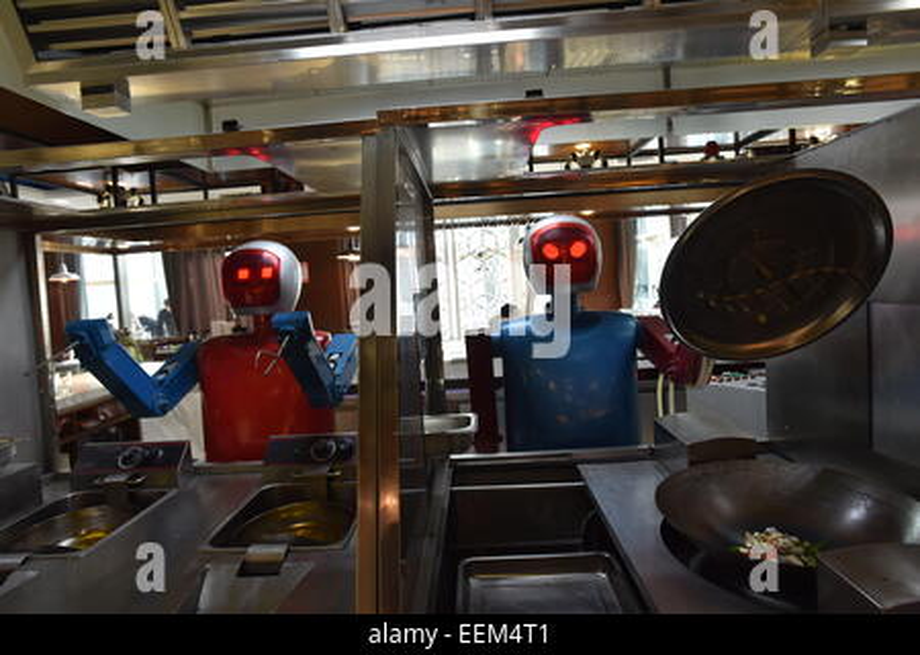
the pan lid at column 775, row 265 longest visible dimension: 0.47 metres
the blue robot at column 583, row 367 distance from lens: 2.02 metres
true width of the blue robot at column 583, row 367: 0.70 metres
breadth of the red robot at column 240, row 363: 0.82 metres
farther target (the metal tray, the red robot at column 240, row 363): the red robot
